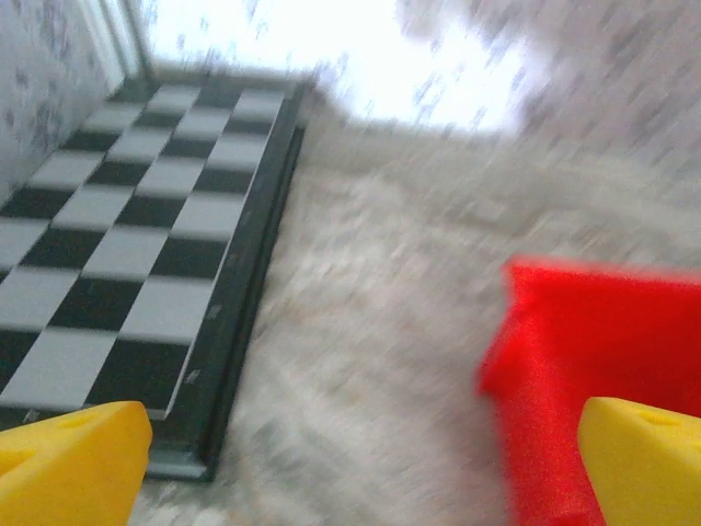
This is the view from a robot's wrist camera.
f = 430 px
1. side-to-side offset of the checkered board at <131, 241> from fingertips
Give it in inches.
I'd say 5.7 inches left.
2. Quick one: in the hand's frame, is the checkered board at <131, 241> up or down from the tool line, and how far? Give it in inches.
You'd move 1.3 inches down.
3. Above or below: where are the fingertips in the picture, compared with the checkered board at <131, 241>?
The fingertips appear below the checkered board at <131, 241> in the picture.
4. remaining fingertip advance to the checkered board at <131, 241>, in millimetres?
About 181 millimetres.
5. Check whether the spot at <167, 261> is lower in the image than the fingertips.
No.
